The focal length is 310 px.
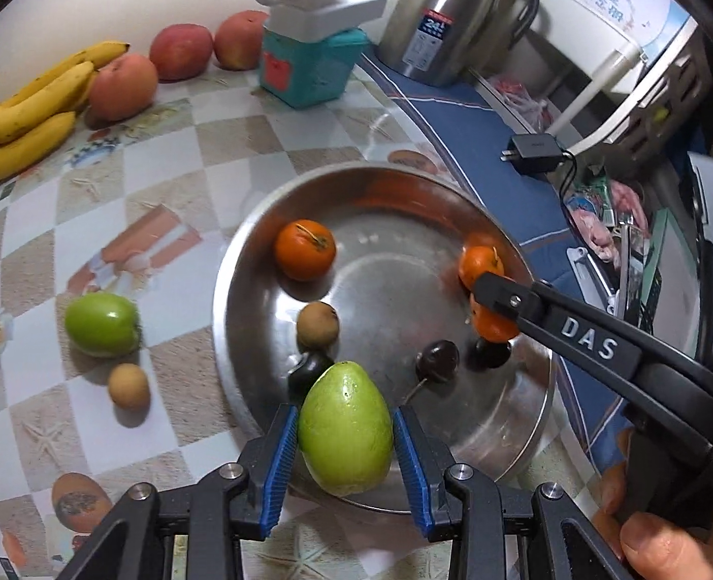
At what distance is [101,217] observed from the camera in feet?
0.56

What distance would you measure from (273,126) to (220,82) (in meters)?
0.11

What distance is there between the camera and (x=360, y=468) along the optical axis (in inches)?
3.68

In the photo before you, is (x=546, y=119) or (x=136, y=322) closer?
(x=136, y=322)

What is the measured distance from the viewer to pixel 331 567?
0.427 ft

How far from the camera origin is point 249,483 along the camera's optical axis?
6.5cm

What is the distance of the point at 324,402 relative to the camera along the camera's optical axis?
0.10 metres

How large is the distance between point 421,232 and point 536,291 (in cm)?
15.4

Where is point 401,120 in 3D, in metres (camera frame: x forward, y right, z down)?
(0.304, 0.050, -0.187)

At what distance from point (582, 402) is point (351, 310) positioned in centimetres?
25.1

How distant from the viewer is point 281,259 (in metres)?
0.18

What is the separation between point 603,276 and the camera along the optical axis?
28.9 cm

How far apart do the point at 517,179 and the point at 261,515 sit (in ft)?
1.34

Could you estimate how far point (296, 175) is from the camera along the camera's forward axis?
0.23 metres

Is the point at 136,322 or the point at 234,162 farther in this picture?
the point at 234,162

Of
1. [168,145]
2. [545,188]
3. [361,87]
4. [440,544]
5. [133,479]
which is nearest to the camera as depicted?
[133,479]

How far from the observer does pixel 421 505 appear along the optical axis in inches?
2.41

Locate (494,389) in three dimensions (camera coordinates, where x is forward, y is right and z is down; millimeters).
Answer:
(209, 105, 72)

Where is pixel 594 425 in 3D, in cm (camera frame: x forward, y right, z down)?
(23.3, 25.4, 13.0)

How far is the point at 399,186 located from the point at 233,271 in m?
0.14

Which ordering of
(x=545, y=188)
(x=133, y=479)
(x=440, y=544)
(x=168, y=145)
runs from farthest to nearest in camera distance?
1. (x=545, y=188)
2. (x=168, y=145)
3. (x=440, y=544)
4. (x=133, y=479)

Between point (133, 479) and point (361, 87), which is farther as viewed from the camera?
point (361, 87)

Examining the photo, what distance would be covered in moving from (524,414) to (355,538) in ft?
0.47
